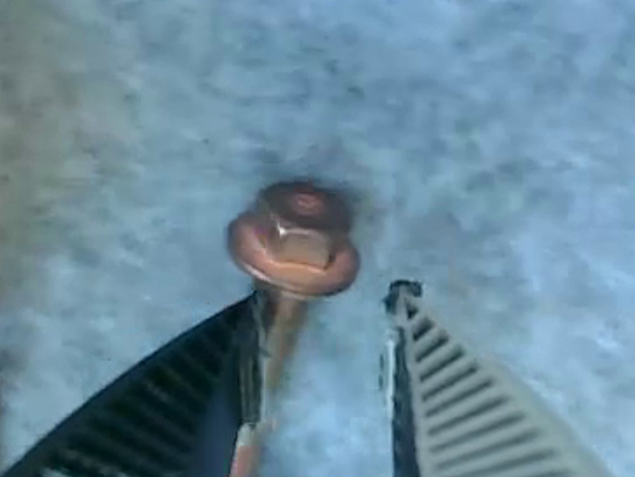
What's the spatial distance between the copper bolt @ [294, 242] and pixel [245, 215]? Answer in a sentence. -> The actual distance between the copper bolt @ [294, 242] and pixel [245, 215] is close to 1.0 cm.
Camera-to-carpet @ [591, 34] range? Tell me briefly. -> Measured from the camera, the carpet @ [591, 34] is 11.5 cm away.
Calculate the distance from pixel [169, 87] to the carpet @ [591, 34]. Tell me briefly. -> The distance from pixel [169, 87] to the carpet @ [591, 34] is 6.2 cm.
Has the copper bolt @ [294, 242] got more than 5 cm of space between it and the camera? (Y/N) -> Y.
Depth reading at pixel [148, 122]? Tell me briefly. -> The distance between the lens and pixel [148, 122] is 11.9 cm.
